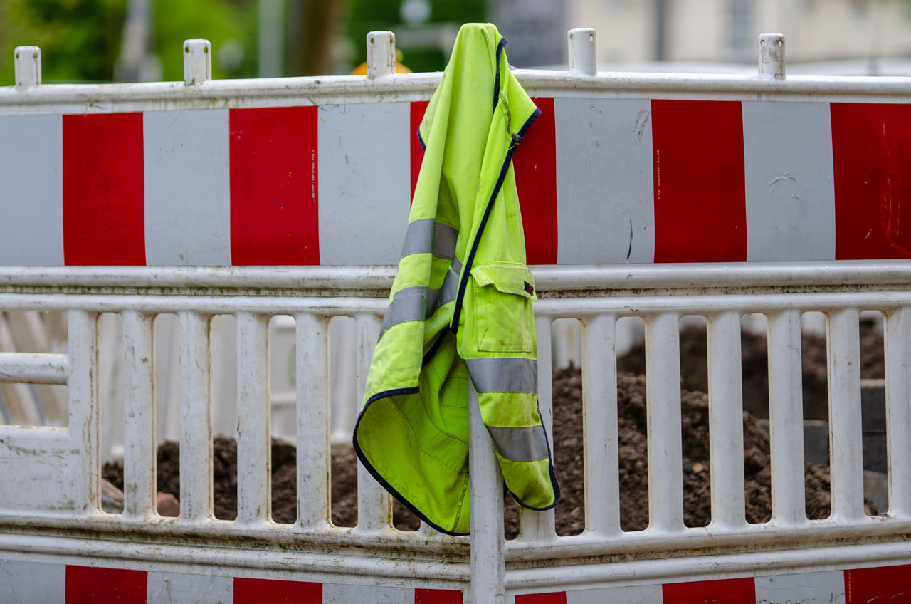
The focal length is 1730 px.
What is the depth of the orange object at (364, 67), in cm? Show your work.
Edges: (350, 74), (411, 71)
Real size ~ 28.2 cm
Size in the image = sqrt((411 - 350)**2 + (74 - 71)**2) = 61 px
Distance = focal length * real size / size in the image = 1730 * 28.2 / 61 = 799.8 cm
